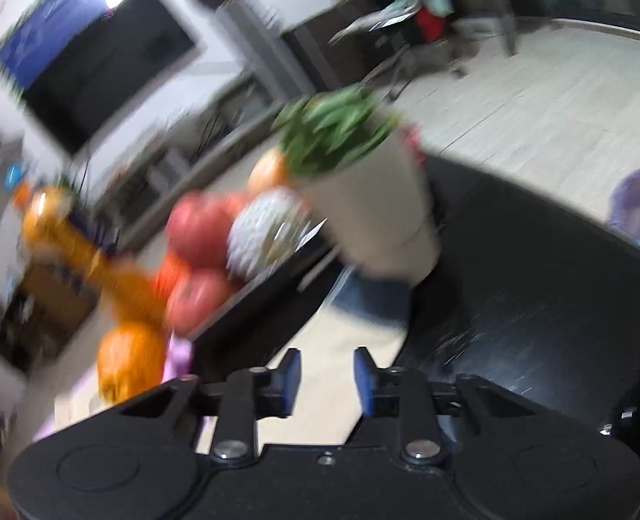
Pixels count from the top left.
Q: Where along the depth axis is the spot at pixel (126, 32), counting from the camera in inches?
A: 60.8
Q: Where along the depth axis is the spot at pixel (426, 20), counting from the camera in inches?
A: 64.1
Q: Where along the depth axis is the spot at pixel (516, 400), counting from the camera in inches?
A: 2.7
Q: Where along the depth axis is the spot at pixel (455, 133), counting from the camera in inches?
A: 46.7
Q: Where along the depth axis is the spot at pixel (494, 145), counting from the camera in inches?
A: 40.5
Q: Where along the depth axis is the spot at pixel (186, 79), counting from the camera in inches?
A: 75.7
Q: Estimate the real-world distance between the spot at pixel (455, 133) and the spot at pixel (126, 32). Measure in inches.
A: 85.7
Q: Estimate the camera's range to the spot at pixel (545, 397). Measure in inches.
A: 6.1
